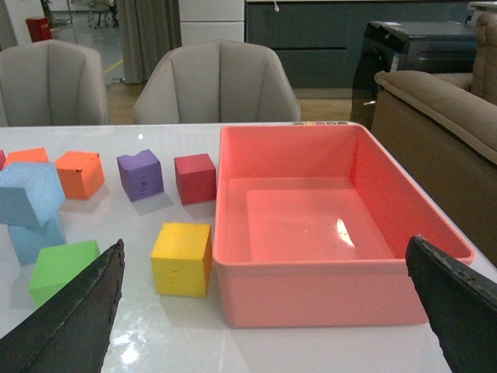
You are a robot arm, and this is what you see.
Is the blue block at 24,193 to your left, gripper-wise? (yes/no)
Answer:
yes
What's the depth to the blue block at 24,193? [cm] Reply in plain English.
Answer:
From where the picture was taken, the blue block at 24,193 is about 38.8 cm away.
